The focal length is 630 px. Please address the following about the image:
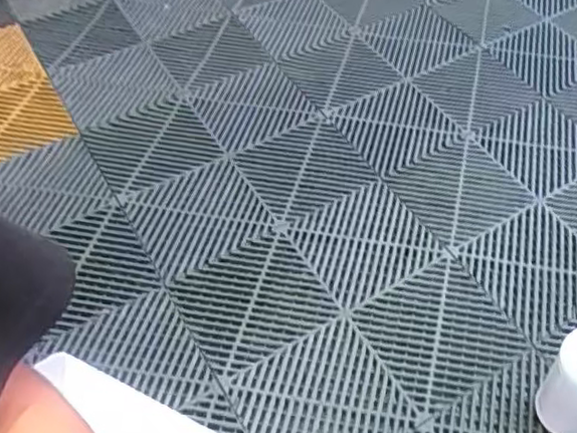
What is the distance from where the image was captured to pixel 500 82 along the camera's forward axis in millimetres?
1217

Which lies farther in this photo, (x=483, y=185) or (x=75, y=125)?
(x=75, y=125)

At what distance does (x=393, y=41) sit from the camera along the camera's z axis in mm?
1336

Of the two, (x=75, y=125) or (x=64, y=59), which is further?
(x=64, y=59)

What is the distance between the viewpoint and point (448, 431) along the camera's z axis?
0.809 meters

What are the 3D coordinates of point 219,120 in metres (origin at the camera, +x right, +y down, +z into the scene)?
(-0.121, -0.180, 1.223)

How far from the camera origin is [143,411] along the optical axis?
0.807 metres

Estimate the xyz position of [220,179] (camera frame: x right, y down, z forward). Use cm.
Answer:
(-11.1, -6.4, 113.9)

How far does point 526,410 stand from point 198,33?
3.250 ft

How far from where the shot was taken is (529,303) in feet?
2.986

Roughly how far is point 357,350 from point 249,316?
16.6 centimetres

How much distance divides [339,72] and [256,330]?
1.988 feet

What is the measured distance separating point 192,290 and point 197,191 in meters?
0.203

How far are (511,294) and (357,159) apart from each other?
371 mm

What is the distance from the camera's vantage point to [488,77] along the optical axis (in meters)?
1.234

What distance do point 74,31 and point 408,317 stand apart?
0.970 metres

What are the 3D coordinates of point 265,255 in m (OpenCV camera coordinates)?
(-0.030, 0.062, 1.021)

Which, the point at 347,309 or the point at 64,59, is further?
the point at 64,59

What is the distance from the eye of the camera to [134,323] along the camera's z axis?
96.9cm

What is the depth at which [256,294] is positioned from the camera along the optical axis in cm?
97.8

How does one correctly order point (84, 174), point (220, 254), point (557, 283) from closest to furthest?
point (557, 283), point (220, 254), point (84, 174)

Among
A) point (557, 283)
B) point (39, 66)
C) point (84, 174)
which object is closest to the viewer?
point (557, 283)

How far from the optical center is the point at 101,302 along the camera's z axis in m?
0.986
